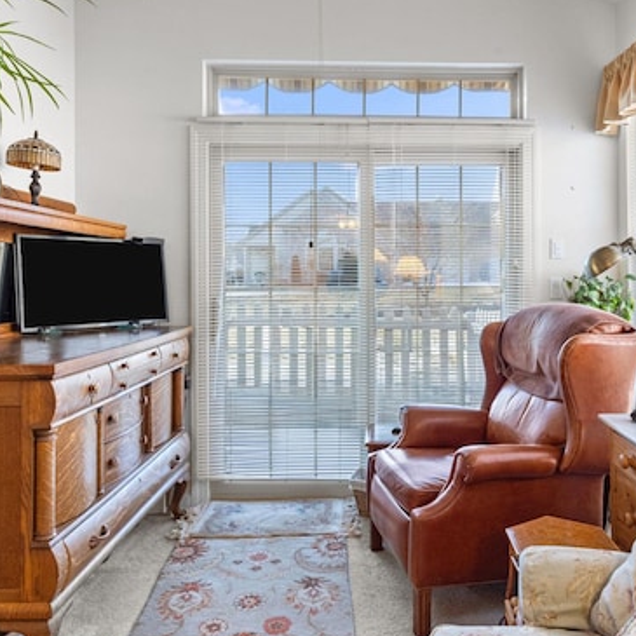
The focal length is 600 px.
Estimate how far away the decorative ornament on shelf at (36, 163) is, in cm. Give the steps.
Opposite edges: (6, 149), (39, 203)
Physical size ≈ 27.2 cm
Apparent size = √((39 − 6)² + (203 − 149)²) = 63 px
Depth = focal length × physical size ÷ apparent size = 600 × 27.2 ÷ 63 = 259.0 cm
